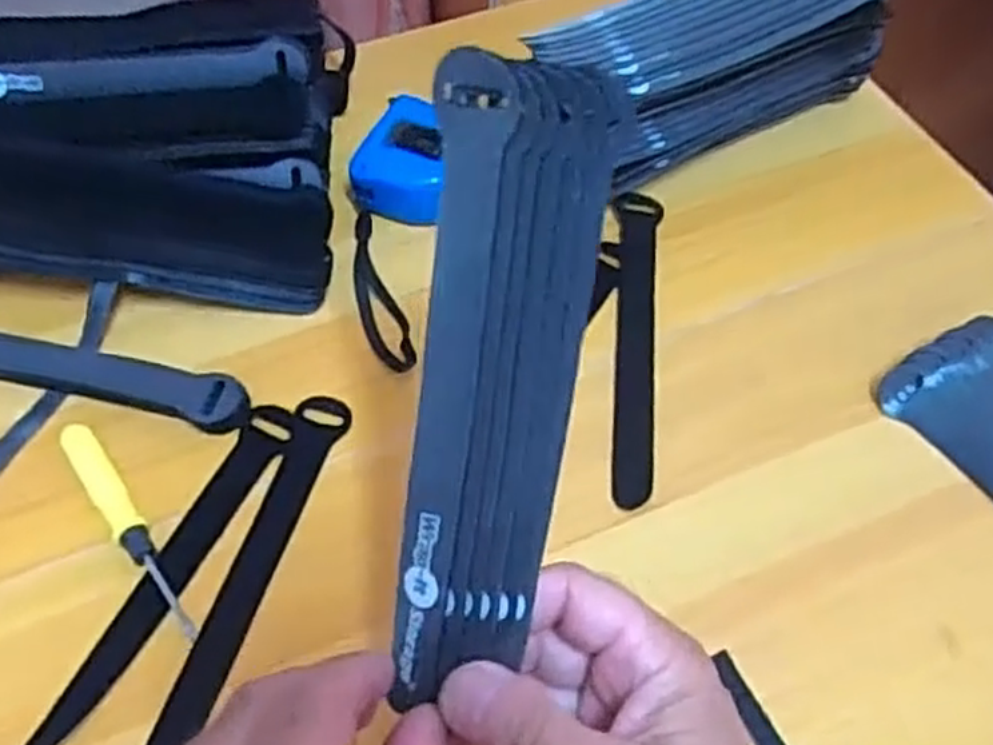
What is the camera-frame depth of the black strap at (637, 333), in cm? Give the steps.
Edges: (639, 193), (635, 508)
Actual size parallel to the image plane: about 16.0 cm
Apparent size = sqrt((639 - 635)^2 + (508 - 193)^2) = 315 px
Focal length: about 970 px
Distance from the camera = focal length * actual size / apparent size = 970 * 16.0 / 315 = 49.3 cm
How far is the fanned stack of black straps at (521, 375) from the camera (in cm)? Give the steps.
Edges: (480, 49), (434, 701)
Actual size parallel to the image plane: about 19.0 cm
Apparent size = sqrt((480 - 434)^2 + (701 - 49)^2) = 654 px
Distance from the camera = focal length * actual size / apparent size = 970 * 19.0 / 654 = 28.2 cm
